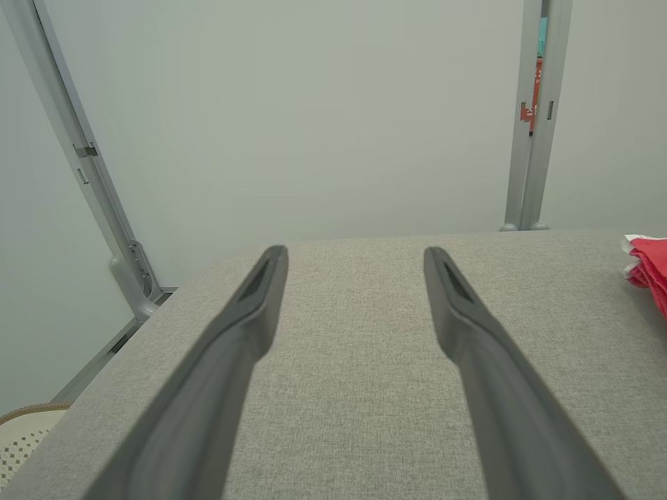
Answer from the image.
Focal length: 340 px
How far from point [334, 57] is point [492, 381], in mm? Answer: 716 mm or so.
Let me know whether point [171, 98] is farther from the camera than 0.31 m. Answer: yep
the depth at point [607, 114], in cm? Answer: Estimated at 62.5 cm.
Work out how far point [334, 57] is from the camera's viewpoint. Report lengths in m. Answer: Somewhere near 0.657 m.
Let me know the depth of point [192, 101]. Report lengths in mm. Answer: Its depth is about 741 mm.
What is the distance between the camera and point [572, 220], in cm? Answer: Estimated at 73.6 cm.
